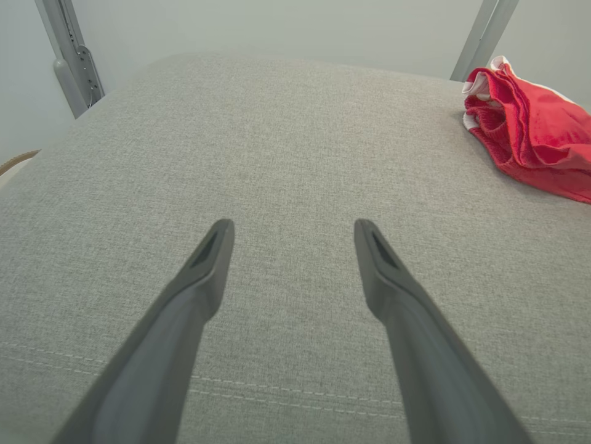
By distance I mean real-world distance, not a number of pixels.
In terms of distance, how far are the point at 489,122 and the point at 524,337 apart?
207 millimetres

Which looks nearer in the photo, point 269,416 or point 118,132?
point 269,416

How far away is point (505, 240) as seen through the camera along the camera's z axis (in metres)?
0.237

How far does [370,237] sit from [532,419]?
0.607ft

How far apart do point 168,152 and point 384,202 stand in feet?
0.644

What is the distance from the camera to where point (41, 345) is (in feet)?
0.574

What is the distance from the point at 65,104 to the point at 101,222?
2.288 feet

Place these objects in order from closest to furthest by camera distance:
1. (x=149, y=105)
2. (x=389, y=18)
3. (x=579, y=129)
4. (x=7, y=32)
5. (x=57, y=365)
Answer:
1. (x=57, y=365)
2. (x=579, y=129)
3. (x=149, y=105)
4. (x=7, y=32)
5. (x=389, y=18)

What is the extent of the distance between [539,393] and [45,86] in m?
0.928

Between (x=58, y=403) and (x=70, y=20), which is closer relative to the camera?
(x=58, y=403)

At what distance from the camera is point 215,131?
0.293m

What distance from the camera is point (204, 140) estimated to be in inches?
11.10

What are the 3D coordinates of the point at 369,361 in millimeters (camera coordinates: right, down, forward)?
(45, 85, 186)

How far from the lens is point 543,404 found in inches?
7.20

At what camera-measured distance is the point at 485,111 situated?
302mm

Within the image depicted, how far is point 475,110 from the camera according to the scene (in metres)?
0.314

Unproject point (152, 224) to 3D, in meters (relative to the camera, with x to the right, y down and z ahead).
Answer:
(-0.105, 0.002, 0.216)

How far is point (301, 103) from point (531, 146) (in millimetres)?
226

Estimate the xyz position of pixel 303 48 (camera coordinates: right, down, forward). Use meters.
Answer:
(0.021, -0.430, 0.724)

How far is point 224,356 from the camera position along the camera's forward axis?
0.181 meters

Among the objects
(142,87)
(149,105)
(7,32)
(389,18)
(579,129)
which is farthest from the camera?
(389,18)

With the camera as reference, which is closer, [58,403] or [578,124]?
[58,403]

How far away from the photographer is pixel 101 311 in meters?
0.182
